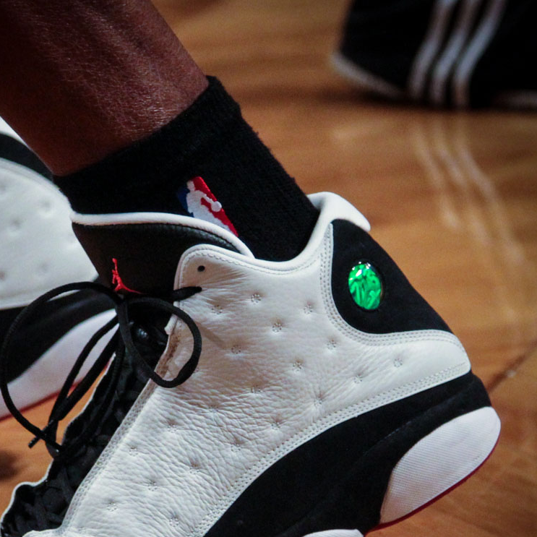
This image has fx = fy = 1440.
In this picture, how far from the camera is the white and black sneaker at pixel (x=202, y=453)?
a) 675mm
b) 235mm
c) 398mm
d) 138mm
a
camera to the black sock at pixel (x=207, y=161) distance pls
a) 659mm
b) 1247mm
a
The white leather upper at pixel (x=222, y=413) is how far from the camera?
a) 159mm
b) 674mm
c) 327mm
b
